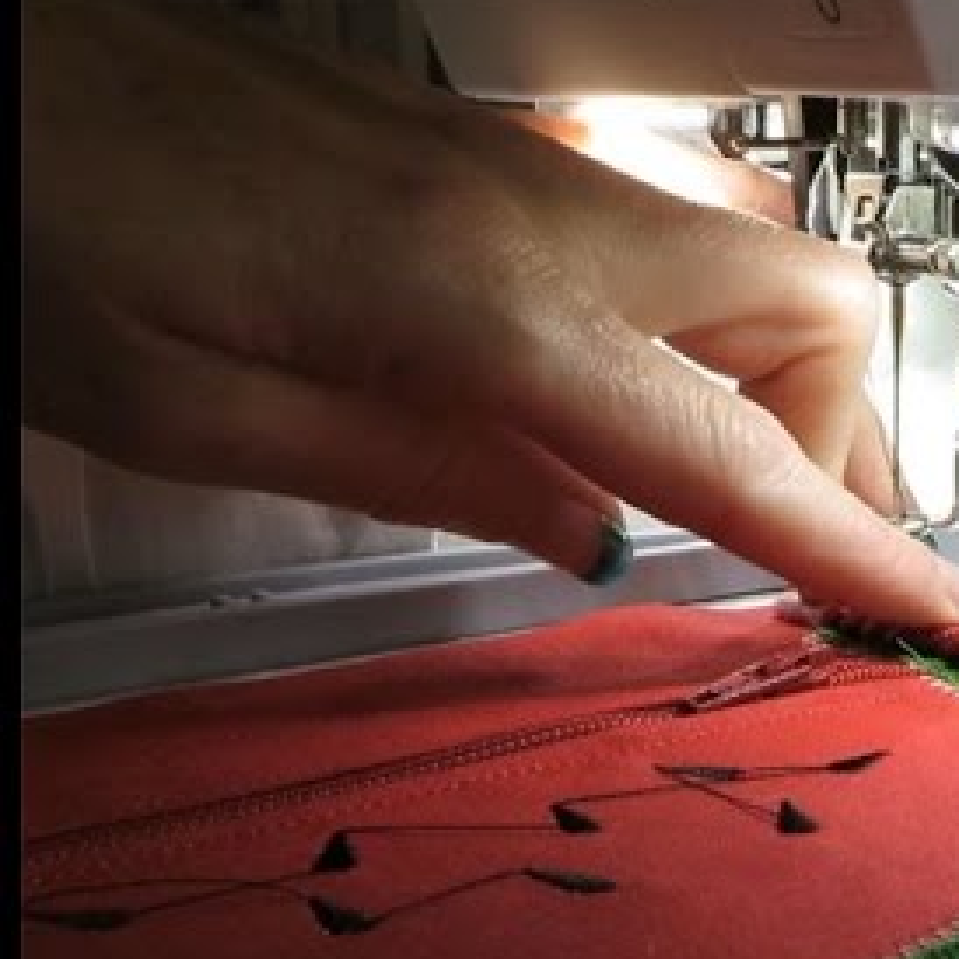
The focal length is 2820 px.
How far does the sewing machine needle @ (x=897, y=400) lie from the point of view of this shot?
about 37.7 cm

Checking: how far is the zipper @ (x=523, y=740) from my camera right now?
about 33.8 cm

